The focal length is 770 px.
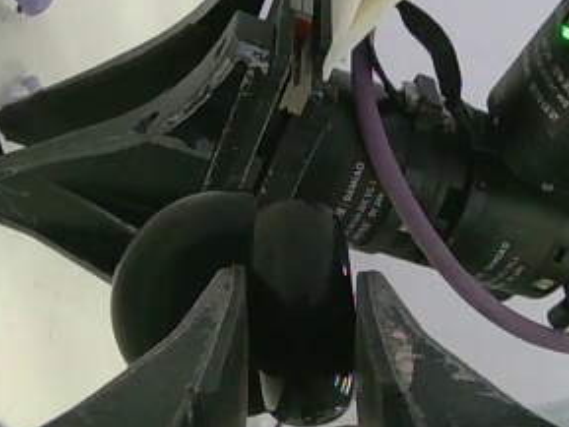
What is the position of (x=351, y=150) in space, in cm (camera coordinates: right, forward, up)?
(2.1, 24.3, 2.0)

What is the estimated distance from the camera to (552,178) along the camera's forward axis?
227 mm

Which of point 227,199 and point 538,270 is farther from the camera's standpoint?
point 538,270

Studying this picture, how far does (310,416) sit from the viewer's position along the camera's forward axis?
14.8cm

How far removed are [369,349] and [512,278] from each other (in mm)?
171

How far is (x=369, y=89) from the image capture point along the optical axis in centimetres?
24.4

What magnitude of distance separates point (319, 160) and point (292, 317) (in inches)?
4.39

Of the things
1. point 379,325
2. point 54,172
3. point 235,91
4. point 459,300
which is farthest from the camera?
point 459,300

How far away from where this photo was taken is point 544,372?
895 millimetres

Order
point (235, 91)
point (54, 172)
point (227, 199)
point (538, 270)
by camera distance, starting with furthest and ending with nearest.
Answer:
point (538, 270) → point (54, 172) → point (235, 91) → point (227, 199)

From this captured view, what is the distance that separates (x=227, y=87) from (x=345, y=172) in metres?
0.052

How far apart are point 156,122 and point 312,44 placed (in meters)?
0.051

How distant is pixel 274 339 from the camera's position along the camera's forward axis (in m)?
0.138

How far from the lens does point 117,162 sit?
238 millimetres

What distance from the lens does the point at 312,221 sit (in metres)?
0.144

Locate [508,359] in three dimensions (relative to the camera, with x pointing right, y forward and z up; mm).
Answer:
(264, 899, -170)

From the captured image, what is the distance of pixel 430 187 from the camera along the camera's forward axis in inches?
9.82

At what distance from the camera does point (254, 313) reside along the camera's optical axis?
14.0 centimetres

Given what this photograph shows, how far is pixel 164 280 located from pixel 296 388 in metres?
0.036

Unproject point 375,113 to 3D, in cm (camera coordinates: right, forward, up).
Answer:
(2.9, 24.3, 3.2)

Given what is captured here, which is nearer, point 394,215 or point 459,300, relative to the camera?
point 394,215

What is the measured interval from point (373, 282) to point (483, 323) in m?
0.799

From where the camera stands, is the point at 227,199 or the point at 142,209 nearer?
the point at 227,199
